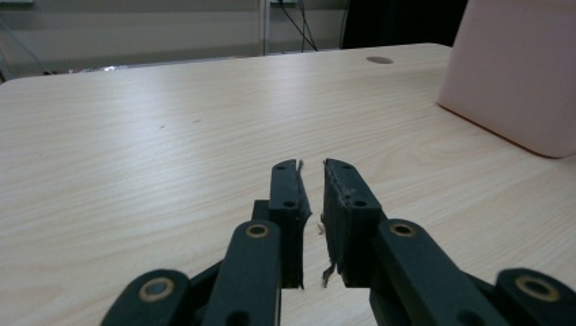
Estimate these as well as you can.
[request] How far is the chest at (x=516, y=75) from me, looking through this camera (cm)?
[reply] approx. 27.4 cm
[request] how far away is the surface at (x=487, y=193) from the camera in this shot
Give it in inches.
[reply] approx. 8.7 in
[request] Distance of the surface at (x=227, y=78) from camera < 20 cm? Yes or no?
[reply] no
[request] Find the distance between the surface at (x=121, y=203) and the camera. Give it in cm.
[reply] approx. 19.1 cm
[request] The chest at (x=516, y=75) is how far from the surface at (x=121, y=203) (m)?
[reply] approx. 0.351 m
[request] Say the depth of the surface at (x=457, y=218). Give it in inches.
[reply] approx. 7.6 in
